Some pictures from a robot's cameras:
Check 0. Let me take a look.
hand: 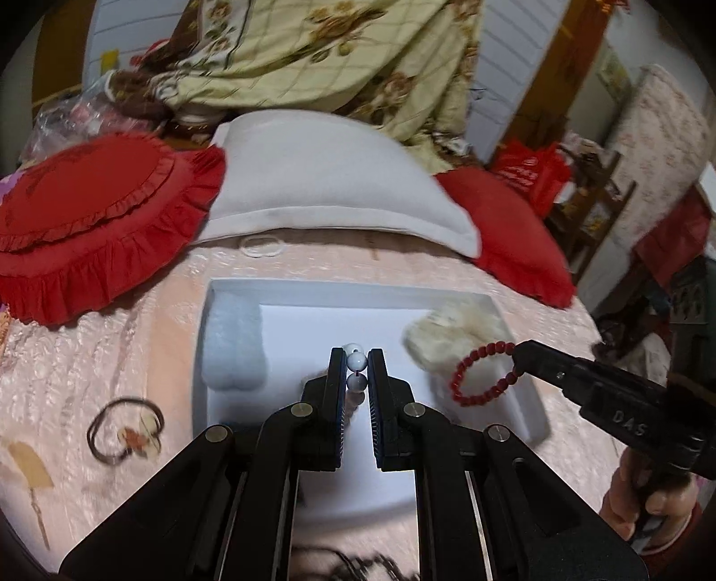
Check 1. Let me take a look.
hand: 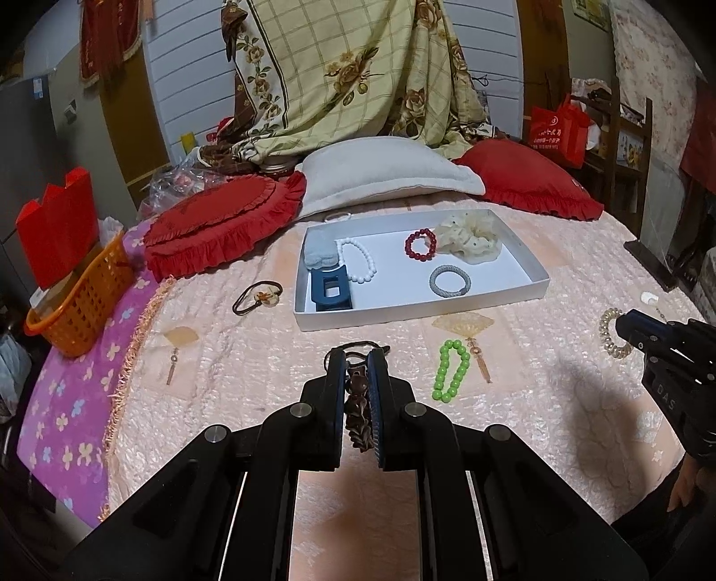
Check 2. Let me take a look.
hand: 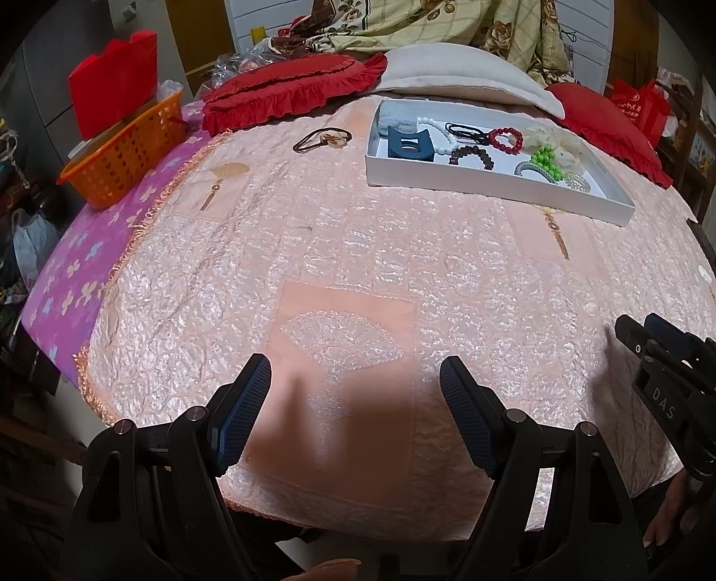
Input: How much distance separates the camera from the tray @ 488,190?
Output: 9.4 inches
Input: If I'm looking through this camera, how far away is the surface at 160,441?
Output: 2.4 inches
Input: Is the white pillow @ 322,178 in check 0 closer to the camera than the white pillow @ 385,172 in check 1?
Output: yes
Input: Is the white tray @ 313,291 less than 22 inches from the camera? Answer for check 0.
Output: yes
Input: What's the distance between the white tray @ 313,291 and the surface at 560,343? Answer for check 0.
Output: 17.2 inches
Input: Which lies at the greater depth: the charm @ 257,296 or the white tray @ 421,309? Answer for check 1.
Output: the charm
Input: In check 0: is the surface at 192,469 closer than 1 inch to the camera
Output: no
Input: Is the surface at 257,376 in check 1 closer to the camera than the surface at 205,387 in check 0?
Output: no
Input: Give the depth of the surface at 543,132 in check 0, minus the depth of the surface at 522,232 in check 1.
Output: 20.3 inches
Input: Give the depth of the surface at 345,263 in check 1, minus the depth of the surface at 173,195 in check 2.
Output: 4.5 inches
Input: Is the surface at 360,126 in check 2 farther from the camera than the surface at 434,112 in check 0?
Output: no
